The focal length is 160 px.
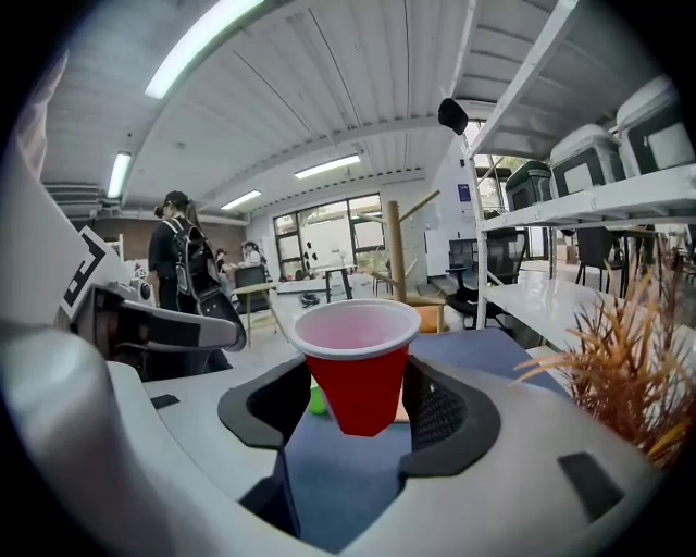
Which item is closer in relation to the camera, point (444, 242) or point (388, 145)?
point (388, 145)

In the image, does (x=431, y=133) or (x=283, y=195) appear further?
(x=283, y=195)

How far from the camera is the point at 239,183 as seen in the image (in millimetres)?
2575

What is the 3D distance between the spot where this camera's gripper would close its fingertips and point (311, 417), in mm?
241

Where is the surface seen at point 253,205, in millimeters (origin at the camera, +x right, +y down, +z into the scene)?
(-3042, -2154, 4174)

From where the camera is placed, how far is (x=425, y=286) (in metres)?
3.298

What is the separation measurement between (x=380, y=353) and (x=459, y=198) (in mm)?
4578

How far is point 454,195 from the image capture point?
3.398 meters

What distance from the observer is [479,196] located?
719 mm

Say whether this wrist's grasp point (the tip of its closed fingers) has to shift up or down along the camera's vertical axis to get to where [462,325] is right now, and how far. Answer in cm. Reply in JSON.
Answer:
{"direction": "down", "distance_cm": 32.0}

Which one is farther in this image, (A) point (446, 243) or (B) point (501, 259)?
(A) point (446, 243)

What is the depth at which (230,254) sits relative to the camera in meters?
4.226

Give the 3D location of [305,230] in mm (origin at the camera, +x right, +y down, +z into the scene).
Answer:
(-1535, -1419, 4666)

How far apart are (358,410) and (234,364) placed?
2.040 m

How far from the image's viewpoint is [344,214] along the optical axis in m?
4.372

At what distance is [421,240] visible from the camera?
11.276ft

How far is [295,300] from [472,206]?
4987mm

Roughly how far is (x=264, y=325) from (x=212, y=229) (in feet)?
13.194

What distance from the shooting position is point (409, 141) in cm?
239.4

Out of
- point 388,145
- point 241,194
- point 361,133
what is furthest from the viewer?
point 241,194

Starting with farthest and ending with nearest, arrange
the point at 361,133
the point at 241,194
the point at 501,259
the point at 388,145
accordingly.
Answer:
1. the point at 241,194
2. the point at 388,145
3. the point at 361,133
4. the point at 501,259

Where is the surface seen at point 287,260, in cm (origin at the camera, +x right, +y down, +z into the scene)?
(-217.5, -54.1, 493.8)

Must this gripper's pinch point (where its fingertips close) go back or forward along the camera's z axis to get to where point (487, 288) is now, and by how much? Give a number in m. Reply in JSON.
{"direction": "forward", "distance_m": 0.667}

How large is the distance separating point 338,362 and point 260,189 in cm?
464.1

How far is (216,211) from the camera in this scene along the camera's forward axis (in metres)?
3.611

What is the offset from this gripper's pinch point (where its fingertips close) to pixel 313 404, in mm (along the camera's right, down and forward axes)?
(-66, 161, 127)

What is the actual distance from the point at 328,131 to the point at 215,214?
3.898 metres
